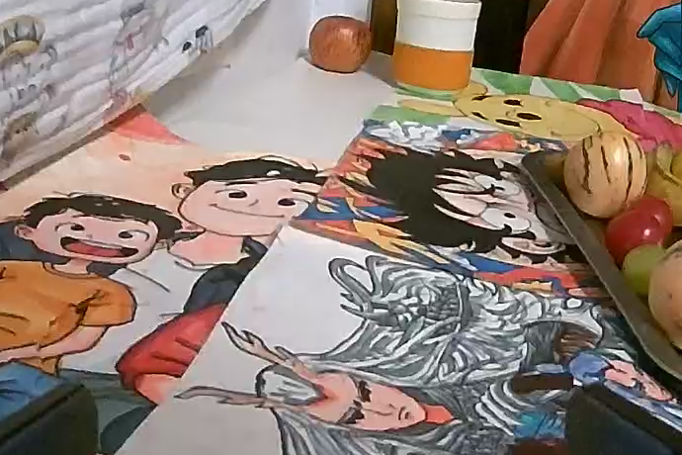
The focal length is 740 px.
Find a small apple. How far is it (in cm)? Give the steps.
Pixel: (337, 42)
Edges: (308, 44), (370, 44)
Apparent size = 370 - 308 = 62 px
Physical size ≈ 6.3 cm
Distance = focal length · physical size / apparent size = 740 · 6.3 / 62 = 75.2 cm
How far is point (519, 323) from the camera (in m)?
0.289
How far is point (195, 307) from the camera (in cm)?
27.5
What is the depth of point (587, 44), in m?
0.947
